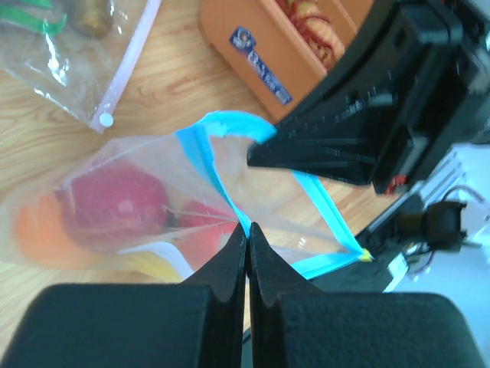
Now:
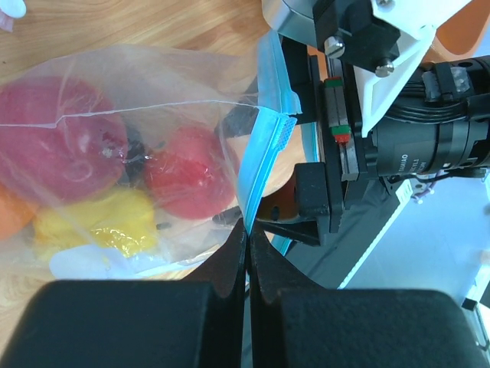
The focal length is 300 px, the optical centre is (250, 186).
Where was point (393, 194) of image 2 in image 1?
[385, 268]
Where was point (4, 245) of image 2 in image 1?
[69, 268]
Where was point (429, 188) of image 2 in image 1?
[426, 265]
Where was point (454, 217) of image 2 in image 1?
[459, 299]
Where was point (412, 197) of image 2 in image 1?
[408, 273]
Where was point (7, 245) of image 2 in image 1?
[70, 268]
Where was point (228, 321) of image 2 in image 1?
on the gripper
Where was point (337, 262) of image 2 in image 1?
hidden
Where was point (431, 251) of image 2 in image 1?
hidden
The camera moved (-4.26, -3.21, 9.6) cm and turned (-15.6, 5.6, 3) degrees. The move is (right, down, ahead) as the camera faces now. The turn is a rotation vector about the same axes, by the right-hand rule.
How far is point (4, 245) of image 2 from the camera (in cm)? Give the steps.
Match in image 1: (69, 268)
Lens distortion: small
Without the rotation = (69, 268) rotated by (15.6, -5.6, -3) degrees = (38, 197)
Shift in y = 197 - 245 = -48 px
Pixels from centre = 197 - 186 = 11 px
Depth = (focal length · move down - pixels from centre · move ahead) / shift = (300 · (-3.21) - 11 · 9.6) / (-48) = (-963 - 105.6) / (-48) = -1068.6 / (-48) = 22.3 cm
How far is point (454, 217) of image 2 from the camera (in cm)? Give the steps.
Match in image 1: (459, 299)
Lens distortion: small
Without the rotation = (459, 299) rotated by (15.6, -5.6, -3) degrees = (411, 200)
Shift in x = 411 - 454 = -43 px
Pixels from centre = 411 - 250 = 161 px
Depth = (focal length · move right - pixels from centre · move ahead) / shift = (300 · (-4.26) - 161 · 9.6) / (-43) = (-1278 - 1545.6) / (-43) = -2823.6 / (-43) = 65.7 cm
